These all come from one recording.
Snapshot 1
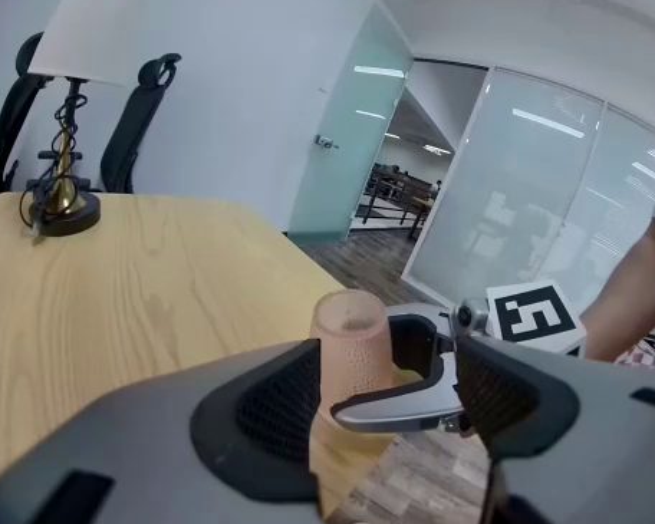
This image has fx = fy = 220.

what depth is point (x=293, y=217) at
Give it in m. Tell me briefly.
2.02 metres, roughly.

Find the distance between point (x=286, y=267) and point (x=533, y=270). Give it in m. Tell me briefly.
My estimate is 1.97 metres.

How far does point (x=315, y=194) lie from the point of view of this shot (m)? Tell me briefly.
About 2.03 metres from the camera.

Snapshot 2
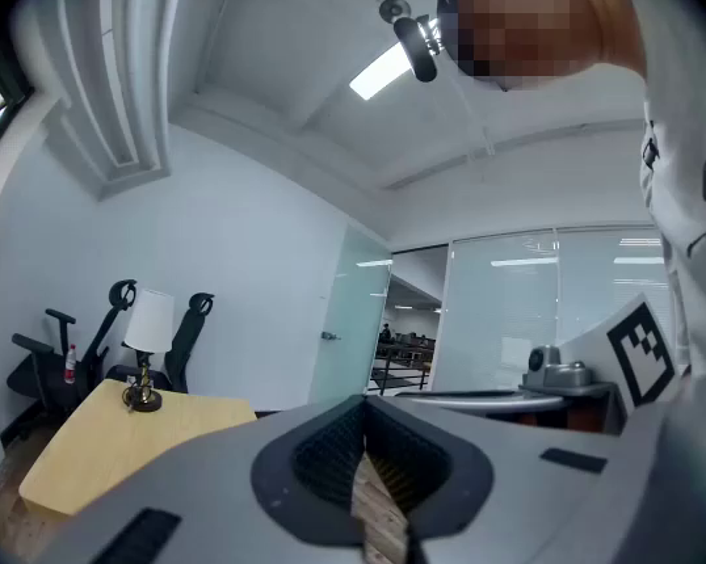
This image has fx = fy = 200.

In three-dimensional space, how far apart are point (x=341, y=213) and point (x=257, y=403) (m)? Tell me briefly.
approx 2.29 metres

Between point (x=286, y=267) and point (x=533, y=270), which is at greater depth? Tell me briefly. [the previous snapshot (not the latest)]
Farther: point (x=533, y=270)

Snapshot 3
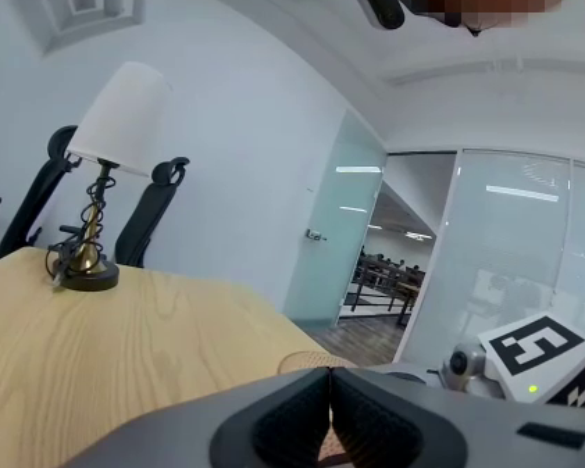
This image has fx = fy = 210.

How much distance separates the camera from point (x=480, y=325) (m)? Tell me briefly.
1.21 metres.

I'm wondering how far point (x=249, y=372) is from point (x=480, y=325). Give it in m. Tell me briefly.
They're about 1.95 metres apart.

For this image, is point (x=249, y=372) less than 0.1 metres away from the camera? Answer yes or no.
No

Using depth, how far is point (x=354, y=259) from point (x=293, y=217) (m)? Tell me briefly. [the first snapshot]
approx 0.77 metres

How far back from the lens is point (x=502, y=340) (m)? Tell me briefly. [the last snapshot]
It's roughly 0.09 metres from the lens.

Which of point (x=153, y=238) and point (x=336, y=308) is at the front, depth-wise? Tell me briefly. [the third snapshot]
I'd say point (x=153, y=238).

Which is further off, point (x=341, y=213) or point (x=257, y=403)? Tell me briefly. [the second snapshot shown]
Point (x=341, y=213) is deeper.

